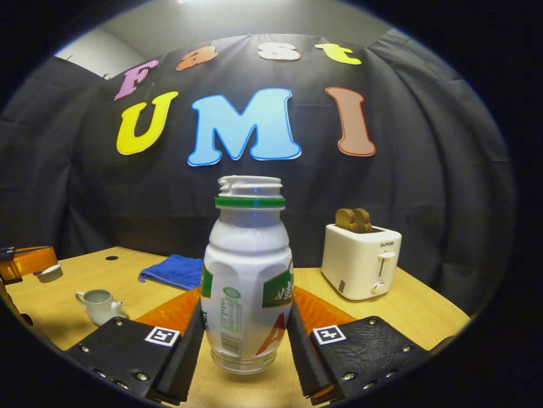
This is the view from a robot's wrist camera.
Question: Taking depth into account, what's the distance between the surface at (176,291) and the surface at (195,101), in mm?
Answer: about 698 mm

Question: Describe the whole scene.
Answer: A gripper with black and orange fingers holds a white plastic bottle with a green ring around its neck above a light wooden table. A white toaster with bread in it, a small pale cup and a folded blue cloth are also on the table. Behind them, colourful letters spelling "Fast UMI" hang on a black curtain.

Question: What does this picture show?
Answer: It shows a gripper holding an open white bottle over a wooden table, with a toaster to the right and colourful letters on a black curtain behind.

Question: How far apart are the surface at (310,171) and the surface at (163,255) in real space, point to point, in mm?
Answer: about 613 mm

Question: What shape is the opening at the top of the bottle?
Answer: Round

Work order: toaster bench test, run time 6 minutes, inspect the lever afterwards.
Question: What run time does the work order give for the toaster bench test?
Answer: The work order gives a run time of 6 minutes.

